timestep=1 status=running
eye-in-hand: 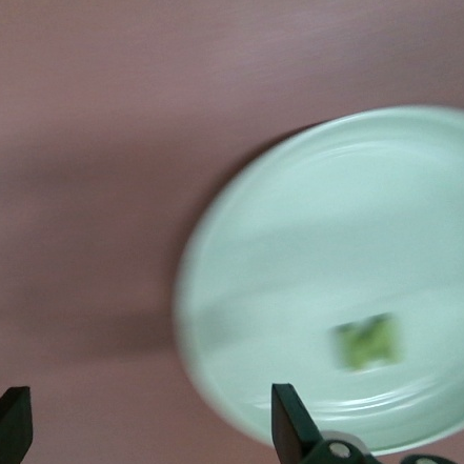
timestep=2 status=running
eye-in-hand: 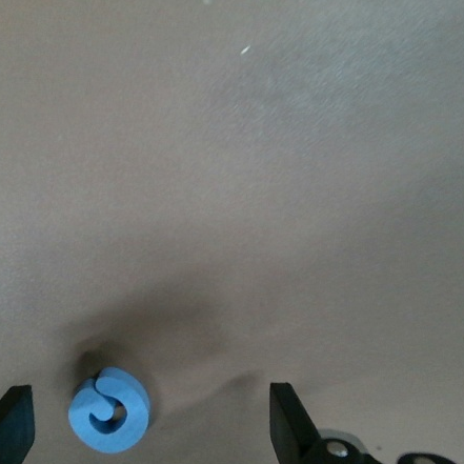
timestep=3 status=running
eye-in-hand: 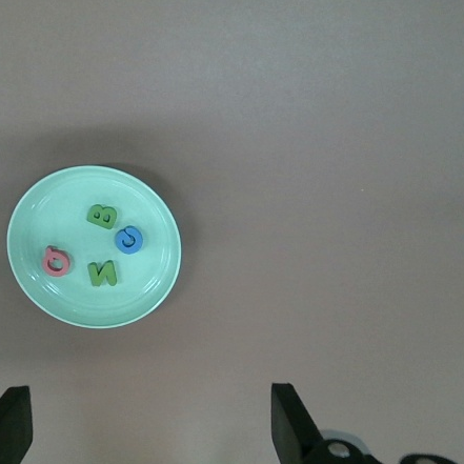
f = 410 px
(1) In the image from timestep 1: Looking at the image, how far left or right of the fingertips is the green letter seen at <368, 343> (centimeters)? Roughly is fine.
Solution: For the green letter seen at <368, 343>: 12 cm right.
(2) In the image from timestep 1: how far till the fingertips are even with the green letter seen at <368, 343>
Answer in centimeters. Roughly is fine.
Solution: About 7 cm along the axis.
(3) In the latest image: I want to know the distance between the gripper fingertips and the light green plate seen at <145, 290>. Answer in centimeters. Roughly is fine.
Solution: Estimated at 34 cm.
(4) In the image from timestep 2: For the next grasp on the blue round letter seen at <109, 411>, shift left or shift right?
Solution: Left, I think.
